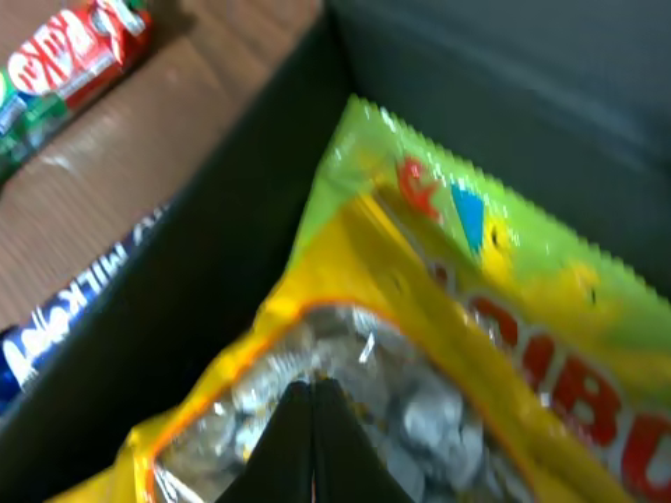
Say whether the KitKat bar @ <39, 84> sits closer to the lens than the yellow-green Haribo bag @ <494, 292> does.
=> no
